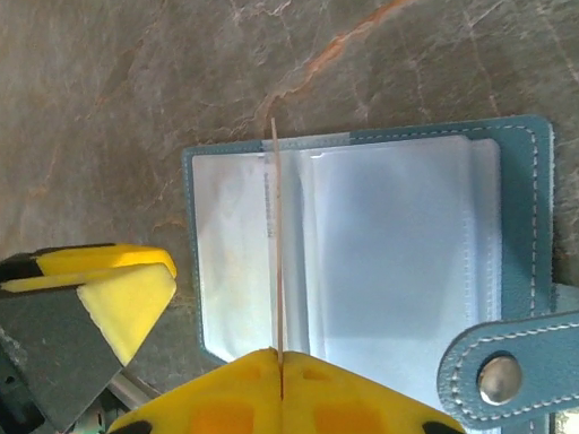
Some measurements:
Pixel (373, 140): less than 0.2 m from camera?
a. Yes
b. No
Answer: a. Yes
The credit card at (232, 257): less than 0.4 m from camera?
a. Yes
b. No
Answer: a. Yes
The open teal card wallet at (395, 245): less than 0.1 m from camera?
a. Yes
b. No
Answer: b. No
Pixel (149, 206): less than 0.1 m from camera?
a. No
b. Yes
Answer: a. No
